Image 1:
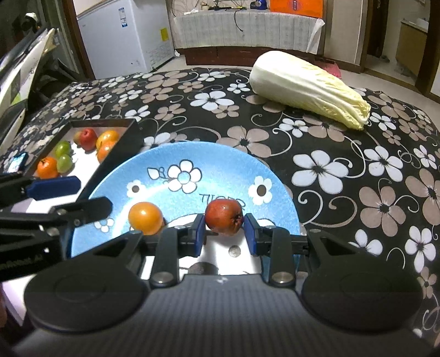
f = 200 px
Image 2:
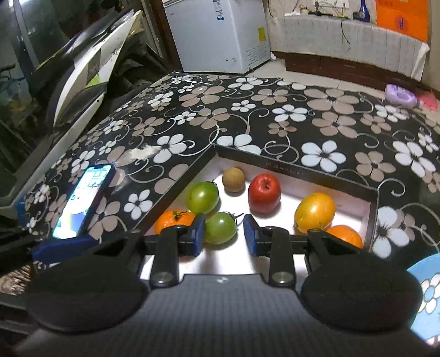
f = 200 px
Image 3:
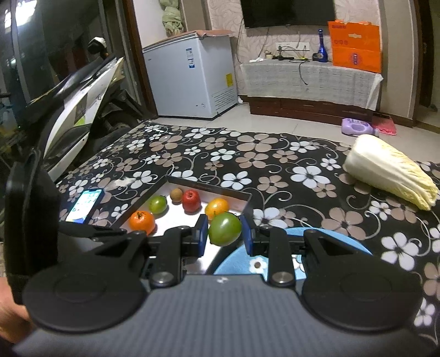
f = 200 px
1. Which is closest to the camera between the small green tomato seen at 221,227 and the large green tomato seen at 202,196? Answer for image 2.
The small green tomato
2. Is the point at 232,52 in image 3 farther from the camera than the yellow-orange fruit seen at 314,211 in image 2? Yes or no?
Yes
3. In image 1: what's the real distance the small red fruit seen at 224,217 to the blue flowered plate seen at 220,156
Approximately 0.092m
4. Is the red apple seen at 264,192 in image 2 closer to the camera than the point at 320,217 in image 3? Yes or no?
Yes
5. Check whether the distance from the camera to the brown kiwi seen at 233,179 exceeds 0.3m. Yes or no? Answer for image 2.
No
